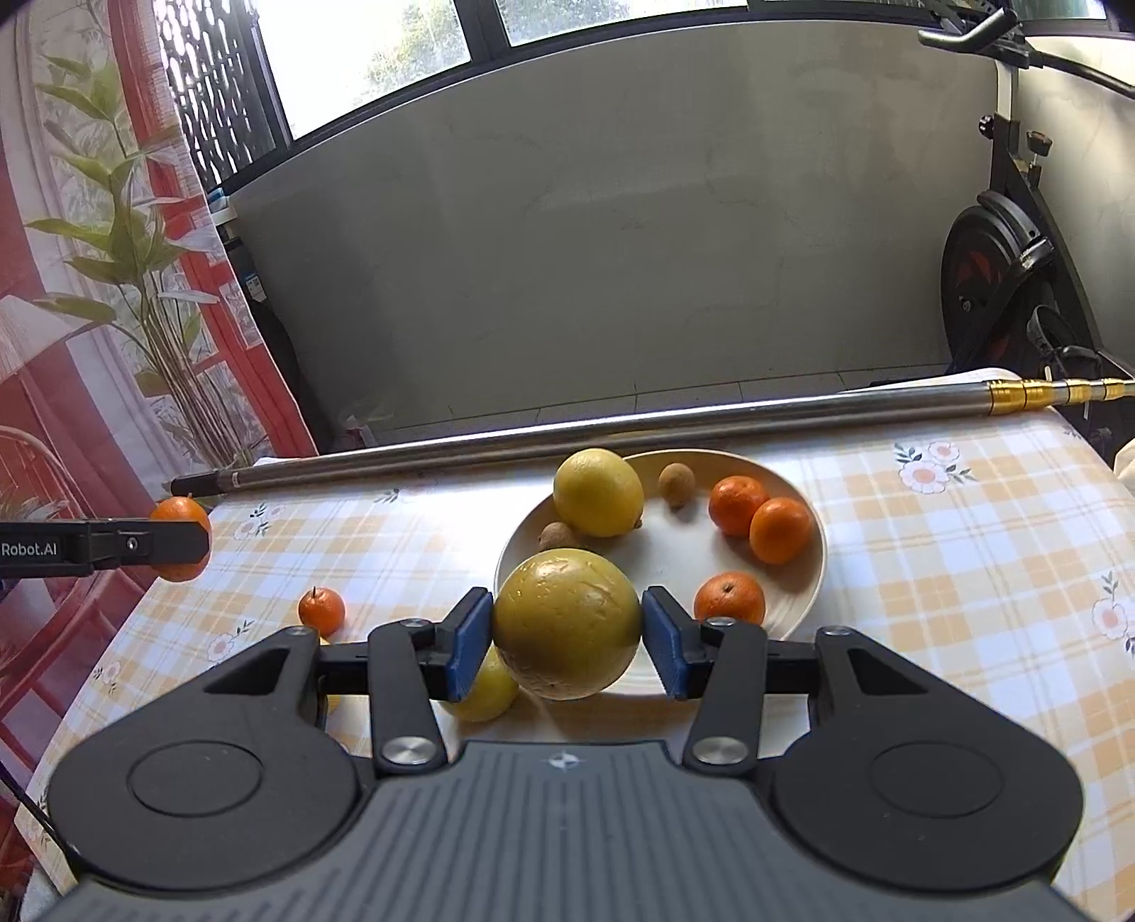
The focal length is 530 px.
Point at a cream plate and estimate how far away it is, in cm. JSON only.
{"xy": [806, 593], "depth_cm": 25.1}
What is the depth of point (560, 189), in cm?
120.3
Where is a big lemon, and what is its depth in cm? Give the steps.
Position in the image: (598, 491)
Opposite edges: (552, 492), (643, 492)
Apparent size = 643 - 552 = 91 px
Real size ~ 5.8 cm
Distance = focal length * real size / apparent size = 530 * 5.8 / 91 = 33.8 cm
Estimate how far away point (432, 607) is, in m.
0.344
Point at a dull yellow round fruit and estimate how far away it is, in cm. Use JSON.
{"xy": [566, 625], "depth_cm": 11.8}
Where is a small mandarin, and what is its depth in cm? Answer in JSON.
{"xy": [321, 611], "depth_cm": 33.2}
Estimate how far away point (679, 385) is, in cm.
147.3
